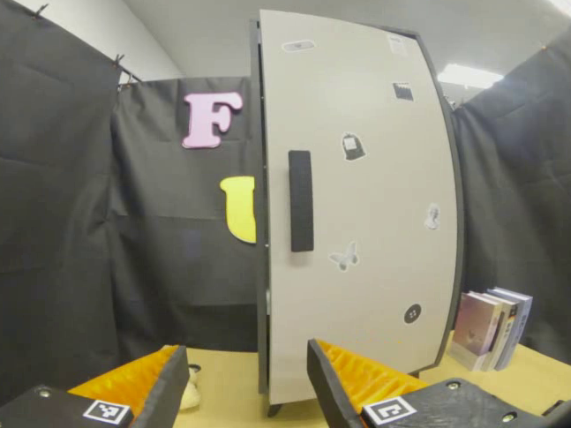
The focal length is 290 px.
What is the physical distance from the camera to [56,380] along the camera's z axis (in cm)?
58.5

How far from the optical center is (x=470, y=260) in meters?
1.076

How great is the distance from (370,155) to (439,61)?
3239mm

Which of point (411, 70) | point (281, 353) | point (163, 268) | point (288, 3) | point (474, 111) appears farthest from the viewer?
point (288, 3)

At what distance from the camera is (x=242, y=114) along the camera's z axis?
135.7 cm

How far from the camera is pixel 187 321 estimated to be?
1.042 m

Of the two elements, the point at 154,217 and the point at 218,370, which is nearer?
the point at 218,370

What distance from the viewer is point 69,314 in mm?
756

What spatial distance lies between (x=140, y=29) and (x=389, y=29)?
2.941 m

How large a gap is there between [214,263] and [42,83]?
1.119 m

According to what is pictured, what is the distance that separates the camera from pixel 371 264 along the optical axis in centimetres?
39.9

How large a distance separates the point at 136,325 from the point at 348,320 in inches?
41.33

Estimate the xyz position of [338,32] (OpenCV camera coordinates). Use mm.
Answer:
(115, -375, 415)

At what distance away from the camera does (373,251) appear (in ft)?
1.311

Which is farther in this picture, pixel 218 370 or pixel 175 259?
pixel 175 259

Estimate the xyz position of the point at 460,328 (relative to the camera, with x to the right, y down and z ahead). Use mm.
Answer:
(498, 361, 615)

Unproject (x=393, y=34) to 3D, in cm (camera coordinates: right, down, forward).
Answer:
(24.1, -40.4, 43.9)

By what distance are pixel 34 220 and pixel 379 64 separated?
3.636 feet

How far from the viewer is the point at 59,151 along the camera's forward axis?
0.811 meters

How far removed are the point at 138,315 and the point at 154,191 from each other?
0.636 meters

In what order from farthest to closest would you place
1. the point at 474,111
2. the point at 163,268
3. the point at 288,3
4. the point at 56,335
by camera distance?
the point at 288,3
the point at 474,111
the point at 163,268
the point at 56,335

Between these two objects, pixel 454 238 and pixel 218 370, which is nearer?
pixel 454 238

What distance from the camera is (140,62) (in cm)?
216.0
